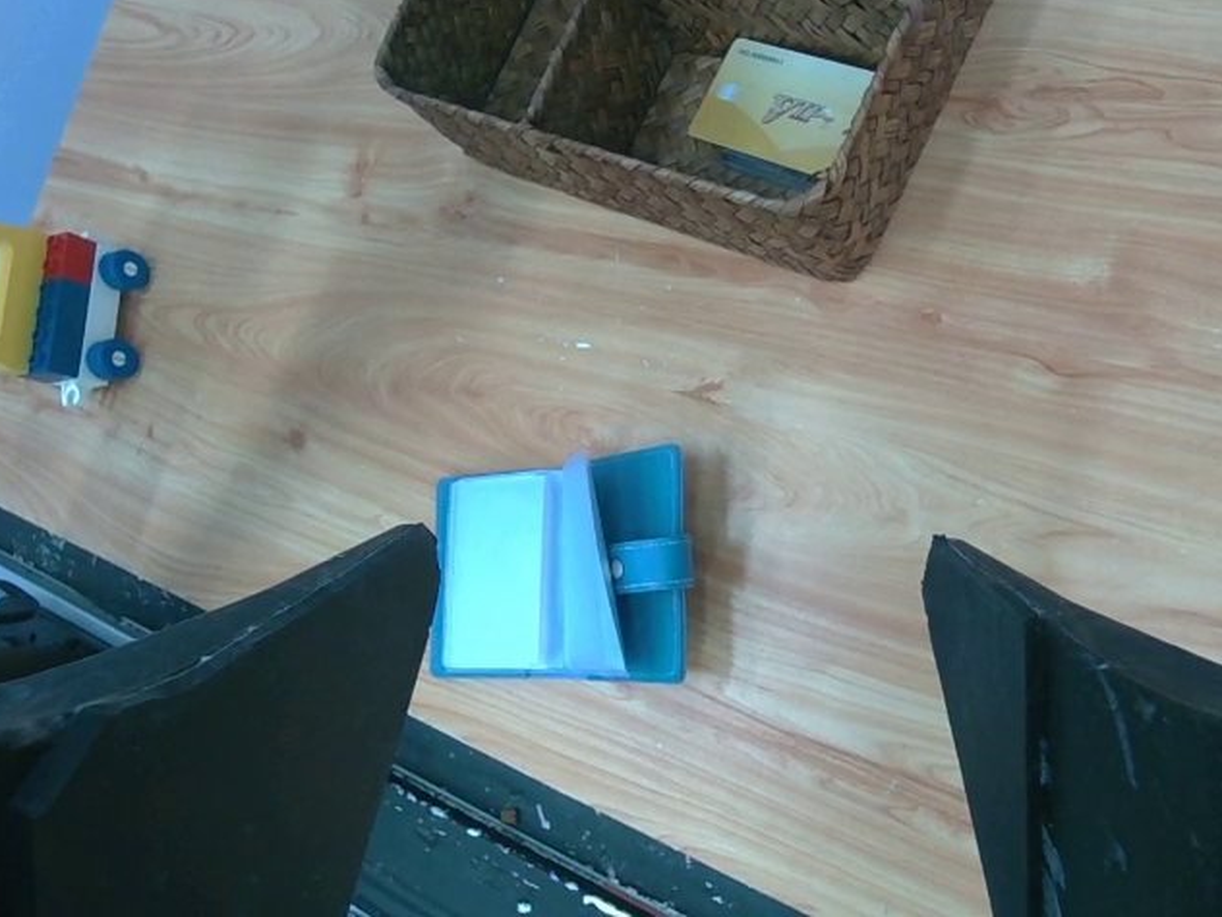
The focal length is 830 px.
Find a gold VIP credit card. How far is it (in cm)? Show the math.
Pixel: (782, 95)
Edges: (762, 159), (797, 52)
Size in the image = √((797 − 762)² + (159 − 52)²) = 113 px
Physical size ≈ 5.4 cm
Depth = focal length × physical size ÷ size in the image = 830 × 5.4 ÷ 113 = 39.7 cm
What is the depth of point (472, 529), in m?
0.42
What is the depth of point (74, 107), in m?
0.65
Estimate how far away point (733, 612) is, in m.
0.38
